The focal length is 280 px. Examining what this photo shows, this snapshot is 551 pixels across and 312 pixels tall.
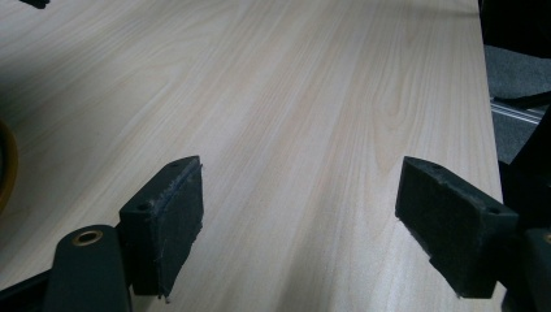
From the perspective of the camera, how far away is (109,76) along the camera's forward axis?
20.4 centimetres

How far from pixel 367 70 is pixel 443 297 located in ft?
0.548

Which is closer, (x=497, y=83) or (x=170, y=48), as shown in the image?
(x=170, y=48)

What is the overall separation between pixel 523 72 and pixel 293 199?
1.800m

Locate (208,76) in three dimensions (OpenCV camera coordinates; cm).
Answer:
(-4.9, -6.0, 21.2)

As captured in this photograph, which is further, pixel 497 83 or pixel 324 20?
pixel 497 83

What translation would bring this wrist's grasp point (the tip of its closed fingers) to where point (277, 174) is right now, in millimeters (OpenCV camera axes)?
(-9, 5, 50)

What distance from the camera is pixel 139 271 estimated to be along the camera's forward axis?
0.067 metres

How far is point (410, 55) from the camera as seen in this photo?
246mm

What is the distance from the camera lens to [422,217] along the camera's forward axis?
85 millimetres

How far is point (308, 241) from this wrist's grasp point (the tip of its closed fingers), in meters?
0.046

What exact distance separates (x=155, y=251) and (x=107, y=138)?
5.22 inches

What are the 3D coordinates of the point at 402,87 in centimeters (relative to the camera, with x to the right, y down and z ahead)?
(10.0, -5.3, 21.8)

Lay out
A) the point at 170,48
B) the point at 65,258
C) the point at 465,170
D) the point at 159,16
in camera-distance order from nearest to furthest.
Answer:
the point at 65,258 → the point at 465,170 → the point at 170,48 → the point at 159,16

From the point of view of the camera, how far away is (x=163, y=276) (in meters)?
0.068

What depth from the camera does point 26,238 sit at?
0.132 meters

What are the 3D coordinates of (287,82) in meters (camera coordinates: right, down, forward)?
(0.010, -0.055, 0.213)

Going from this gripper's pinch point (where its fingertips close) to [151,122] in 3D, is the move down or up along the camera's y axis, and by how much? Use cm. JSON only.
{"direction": "up", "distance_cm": 2.8}

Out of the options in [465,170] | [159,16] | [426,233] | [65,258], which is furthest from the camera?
[159,16]

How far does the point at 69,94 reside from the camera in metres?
0.191

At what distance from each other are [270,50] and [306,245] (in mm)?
166

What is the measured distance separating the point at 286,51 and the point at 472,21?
211 millimetres

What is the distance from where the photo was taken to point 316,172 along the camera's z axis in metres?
0.166

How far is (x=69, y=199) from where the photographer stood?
146mm

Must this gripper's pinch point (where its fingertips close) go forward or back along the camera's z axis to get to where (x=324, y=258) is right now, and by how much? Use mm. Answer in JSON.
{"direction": "forward", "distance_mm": 23}

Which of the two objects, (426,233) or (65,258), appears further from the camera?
(426,233)

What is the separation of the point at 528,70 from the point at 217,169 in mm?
1849
